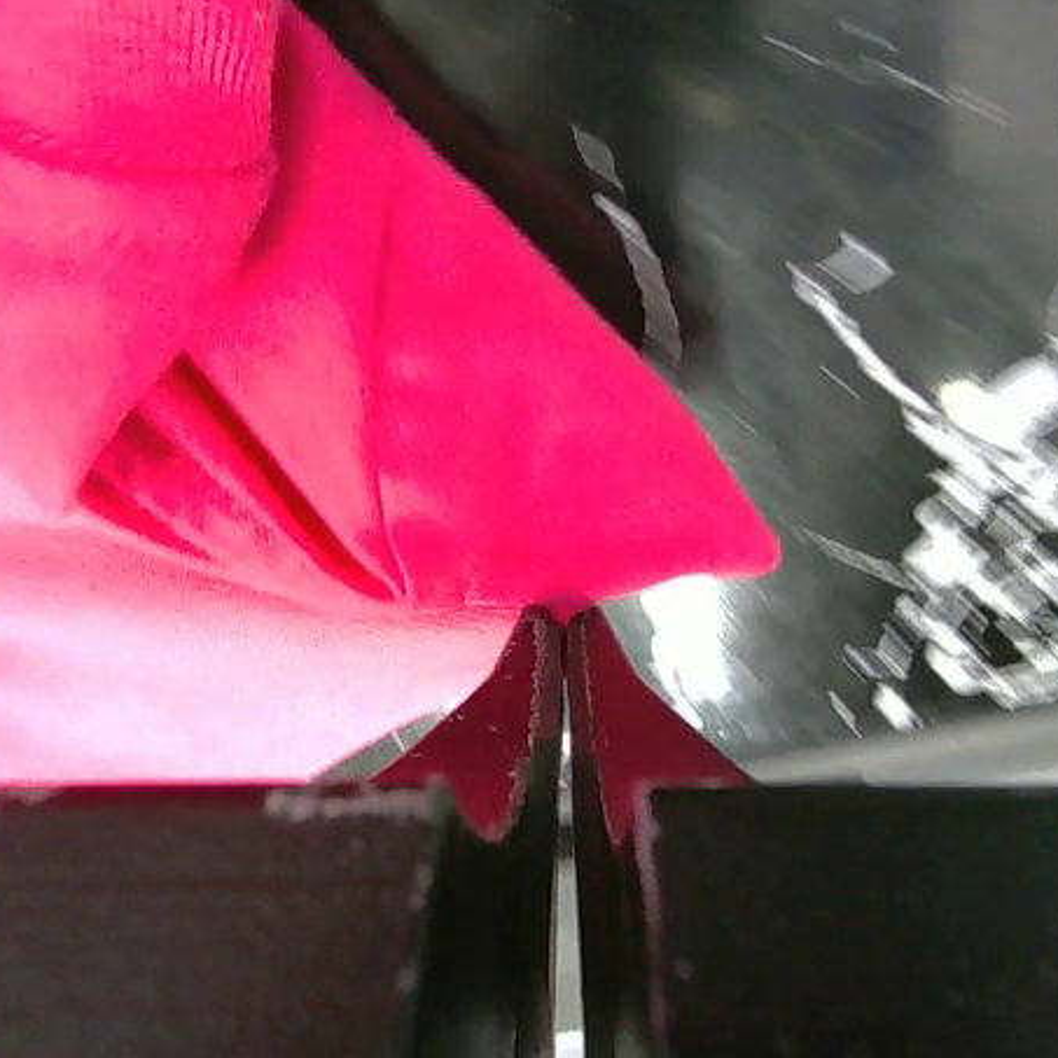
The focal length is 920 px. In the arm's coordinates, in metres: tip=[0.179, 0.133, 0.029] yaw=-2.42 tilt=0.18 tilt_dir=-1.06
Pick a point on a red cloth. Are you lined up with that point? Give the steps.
Red cloth: pixel (223, 428)
Where the gripper would land: (561, 529)
Offset right in the picture ~ -0.050 m
Offset up in the picture ~ 0.032 m
Picture right, in the arm's axes = (cos(yaw), sin(yaw)) = (cos(-2.42), sin(-2.42)) = (-0.751, -0.661)
Picture up, in the arm's axes = (-sin(yaw), cos(yaw)) = (0.661, -0.751)
Move = offset right * picture right + offset up * picture up = -0.050 * (-0.751, -0.661) + 0.032 * (0.661, -0.751) = (0.059, 0.009) m
Target = tip + move = (0.179, 0.133) + (0.059, 0.009) = (0.238, 0.142) m
Distance to move = sqrt(0.059**2 + 0.009**2) = 0.060 m
Lined up (within 0.02 m)? 0.060 >= 0.02, so no
